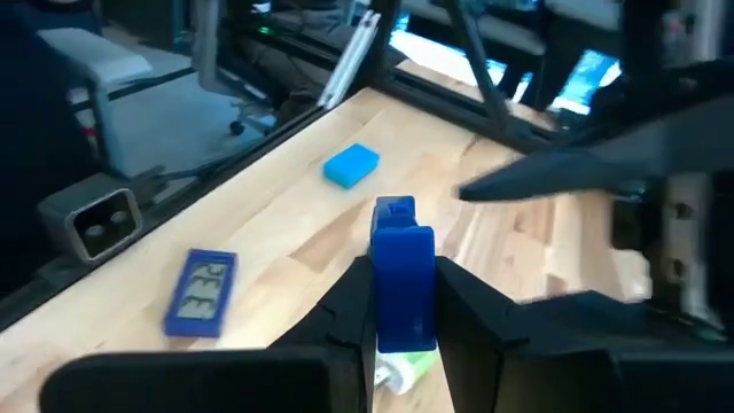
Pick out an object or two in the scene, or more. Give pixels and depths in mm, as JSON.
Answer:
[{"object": "blue block", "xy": [401, 281], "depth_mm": 93}]

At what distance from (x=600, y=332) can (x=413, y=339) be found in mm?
62

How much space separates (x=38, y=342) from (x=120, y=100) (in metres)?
2.038

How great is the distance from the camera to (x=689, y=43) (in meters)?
0.120

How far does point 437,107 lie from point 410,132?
81 mm

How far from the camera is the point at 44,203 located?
0.761 feet

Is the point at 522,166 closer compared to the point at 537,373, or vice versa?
the point at 537,373

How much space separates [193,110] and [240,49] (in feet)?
2.831

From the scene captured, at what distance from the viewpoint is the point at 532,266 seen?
14.52 inches

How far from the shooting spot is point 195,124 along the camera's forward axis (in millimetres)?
1811

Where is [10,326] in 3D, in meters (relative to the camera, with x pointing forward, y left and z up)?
(0.227, 0.224, -0.074)

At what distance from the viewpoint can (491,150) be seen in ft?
1.721

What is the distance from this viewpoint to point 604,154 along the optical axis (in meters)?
0.106

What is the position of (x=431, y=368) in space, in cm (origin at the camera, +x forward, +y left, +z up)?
(26.6, -4.1, -11.6)

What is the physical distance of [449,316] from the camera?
84 mm

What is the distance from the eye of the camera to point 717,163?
0.101 meters

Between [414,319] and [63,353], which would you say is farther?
[63,353]

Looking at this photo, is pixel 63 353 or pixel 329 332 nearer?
pixel 329 332
